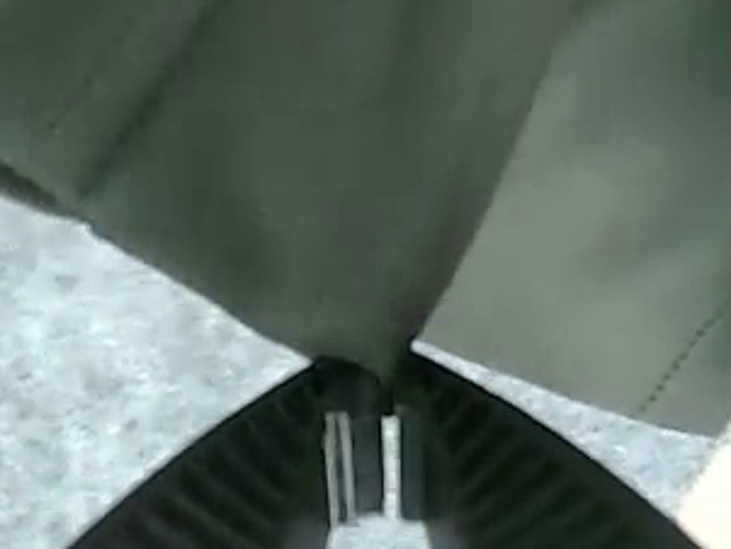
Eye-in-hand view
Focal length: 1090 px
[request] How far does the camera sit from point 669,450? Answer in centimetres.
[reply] 20.9 centimetres
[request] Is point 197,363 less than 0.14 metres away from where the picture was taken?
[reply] no
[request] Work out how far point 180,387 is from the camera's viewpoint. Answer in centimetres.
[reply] 18.4 centimetres
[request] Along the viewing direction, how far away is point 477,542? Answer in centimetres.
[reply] 10.1 centimetres
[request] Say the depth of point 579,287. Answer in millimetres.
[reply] 174 millimetres
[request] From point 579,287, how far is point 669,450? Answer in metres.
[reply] 0.053 metres
